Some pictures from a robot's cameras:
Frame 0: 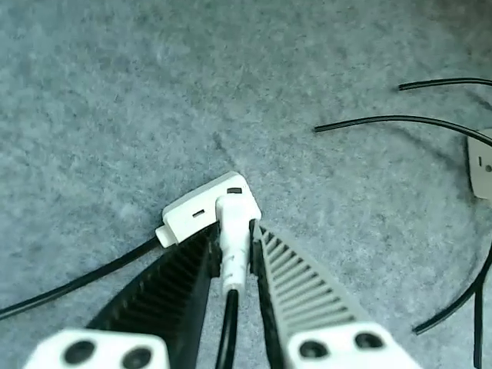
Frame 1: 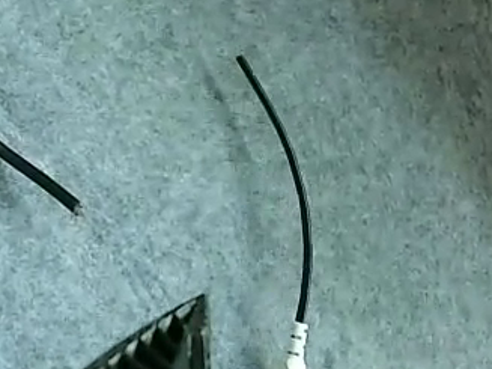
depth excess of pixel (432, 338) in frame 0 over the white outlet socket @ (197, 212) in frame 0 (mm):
86
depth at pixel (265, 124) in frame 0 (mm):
211
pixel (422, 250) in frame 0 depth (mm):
261
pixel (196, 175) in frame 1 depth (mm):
317
